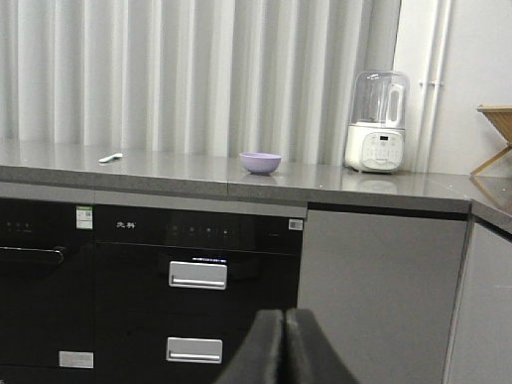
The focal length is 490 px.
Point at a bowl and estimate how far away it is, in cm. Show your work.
Location: (259, 163)
Endpoints: (242, 162), (279, 162)
Size in the image = 279 − 242 = 37 px
Actual size ≈ 11.4 cm
Depth = focal length × actual size ÷ size in the image = 490 × 11.4 ÷ 37 = 151.0 cm
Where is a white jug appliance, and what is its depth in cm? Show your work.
Location: (380, 93)
Endpoints: (372, 170), (381, 71)
Size in the image = √((381 − 372)² + (170 − 71)²) = 99 px
Actual size ≈ 36.2 cm
Depth = focal length × actual size ÷ size in the image = 490 × 36.2 ÷ 99 = 179.2 cm
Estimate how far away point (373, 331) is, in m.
1.485
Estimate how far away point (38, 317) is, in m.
1.447
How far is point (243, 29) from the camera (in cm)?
189.7
